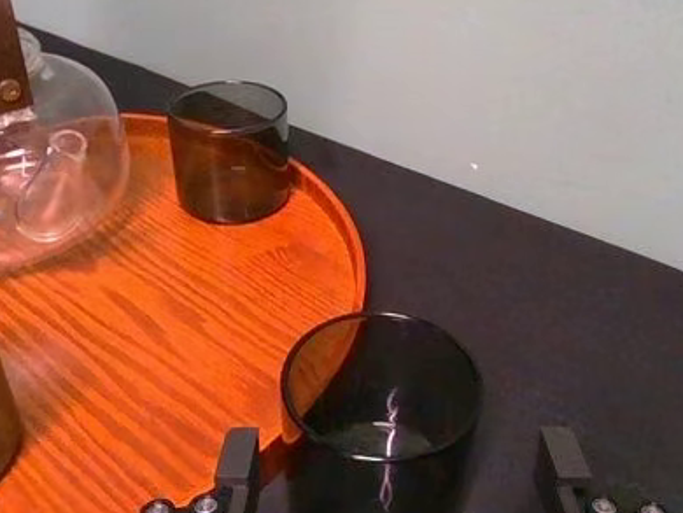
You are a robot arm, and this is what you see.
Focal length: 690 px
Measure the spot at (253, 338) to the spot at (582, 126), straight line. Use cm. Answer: 21.2
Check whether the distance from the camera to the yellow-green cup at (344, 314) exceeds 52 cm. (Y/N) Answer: not in the image
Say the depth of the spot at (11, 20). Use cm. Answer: 28.9
